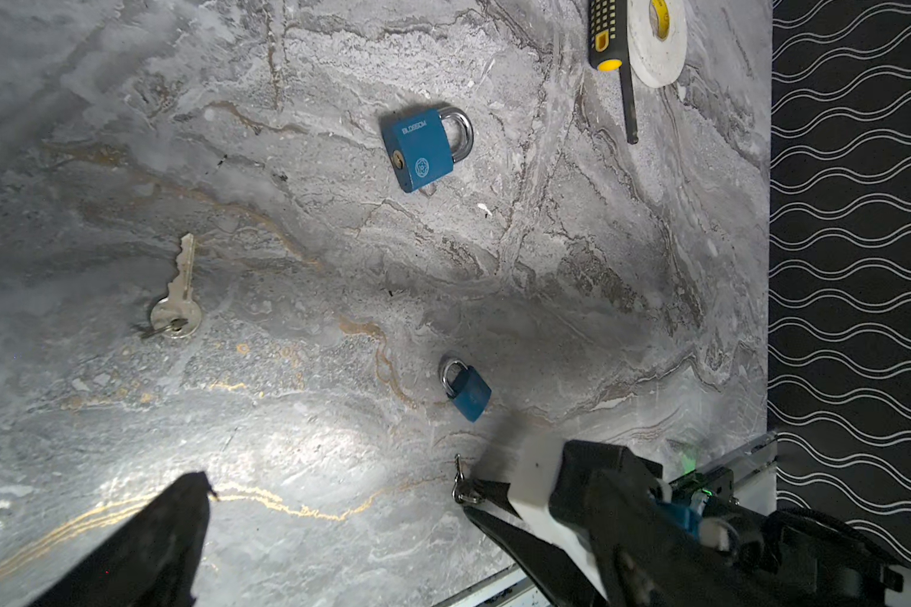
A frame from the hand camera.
If the silver key near <176, 307> and the blue padlock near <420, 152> swapped places, which one would move rightward in the picture, the silver key near <176, 307> or the blue padlock?
Answer: The silver key.
Seen from the camera, does reaching the silver key near <176, 307> from its right put the hand between the blue padlock and the silver key near <176, 307>?
Answer: Yes.
